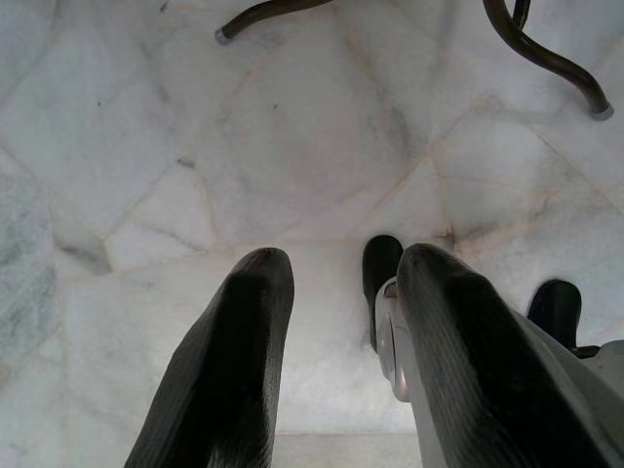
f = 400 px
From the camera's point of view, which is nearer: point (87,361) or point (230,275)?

That's point (230,275).

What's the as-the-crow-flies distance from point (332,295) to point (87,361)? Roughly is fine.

Around 45 cm.

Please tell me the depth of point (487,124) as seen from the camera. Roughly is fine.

Roughly 64 cm from the viewpoint.

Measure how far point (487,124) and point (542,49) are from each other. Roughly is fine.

Close to 15 cm.

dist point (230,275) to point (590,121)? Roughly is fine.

About 75 cm apart.

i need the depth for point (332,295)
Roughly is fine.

That's 66 cm.

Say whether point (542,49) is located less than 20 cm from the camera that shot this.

No.

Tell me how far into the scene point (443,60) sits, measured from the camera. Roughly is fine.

65 cm from the camera.

